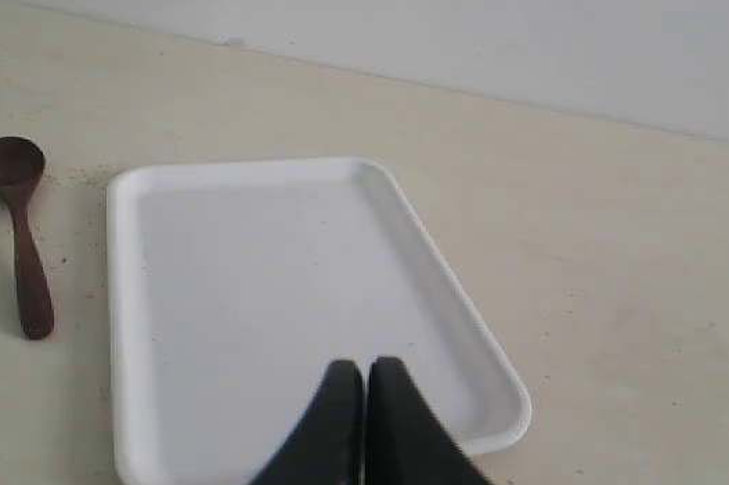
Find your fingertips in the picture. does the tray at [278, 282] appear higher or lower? higher
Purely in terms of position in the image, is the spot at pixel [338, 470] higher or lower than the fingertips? lower
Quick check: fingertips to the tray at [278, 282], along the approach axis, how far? 270 millimeters
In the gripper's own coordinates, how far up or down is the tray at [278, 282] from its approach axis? 103 millimeters down
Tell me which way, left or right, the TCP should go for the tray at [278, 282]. left
